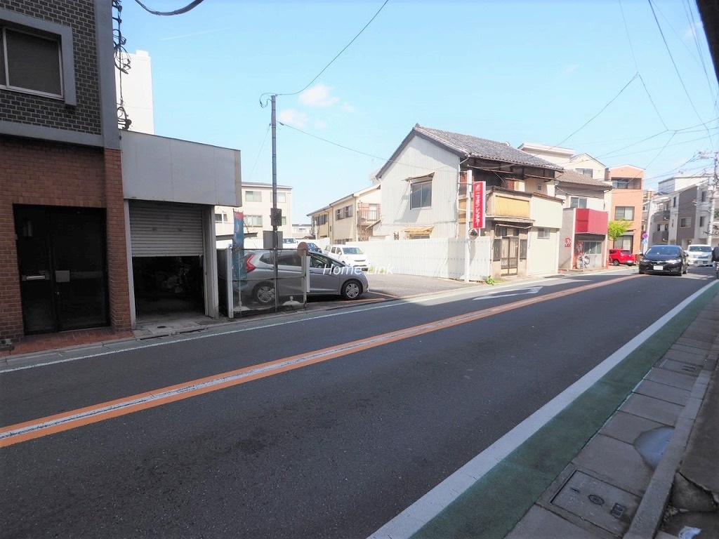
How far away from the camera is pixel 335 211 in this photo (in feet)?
129

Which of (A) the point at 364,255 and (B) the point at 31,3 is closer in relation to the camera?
(B) the point at 31,3

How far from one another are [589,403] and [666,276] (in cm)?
2020

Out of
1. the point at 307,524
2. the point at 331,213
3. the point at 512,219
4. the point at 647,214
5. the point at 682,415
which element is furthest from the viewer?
the point at 647,214

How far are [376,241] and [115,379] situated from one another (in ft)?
67.0

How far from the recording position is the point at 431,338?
6.64 metres

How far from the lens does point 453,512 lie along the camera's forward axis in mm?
2490

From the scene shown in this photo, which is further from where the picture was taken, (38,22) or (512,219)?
(512,219)

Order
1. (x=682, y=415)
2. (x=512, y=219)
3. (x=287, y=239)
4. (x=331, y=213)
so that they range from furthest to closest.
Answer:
(x=331, y=213), (x=287, y=239), (x=512, y=219), (x=682, y=415)

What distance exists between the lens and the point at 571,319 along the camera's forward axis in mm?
8234

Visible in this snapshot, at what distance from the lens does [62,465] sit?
3.00 metres

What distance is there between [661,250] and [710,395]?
20484 mm

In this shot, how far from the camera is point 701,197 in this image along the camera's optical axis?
1663 inches

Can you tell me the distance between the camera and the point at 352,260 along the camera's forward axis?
22.5 meters

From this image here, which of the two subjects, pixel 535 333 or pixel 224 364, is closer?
pixel 224 364

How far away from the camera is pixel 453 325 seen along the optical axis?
25.1 ft

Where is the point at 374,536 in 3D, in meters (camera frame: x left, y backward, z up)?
(-0.09, -2.28, -1.62)

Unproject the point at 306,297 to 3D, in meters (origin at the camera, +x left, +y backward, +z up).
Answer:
(1.55, -10.94, -0.83)

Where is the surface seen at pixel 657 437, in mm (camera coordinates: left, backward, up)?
(-2754, -3465, -1554)

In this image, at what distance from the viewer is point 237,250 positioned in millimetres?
8984

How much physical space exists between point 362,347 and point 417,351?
35.6 inches

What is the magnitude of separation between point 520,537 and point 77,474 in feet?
10.5

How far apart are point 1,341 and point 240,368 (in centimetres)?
493
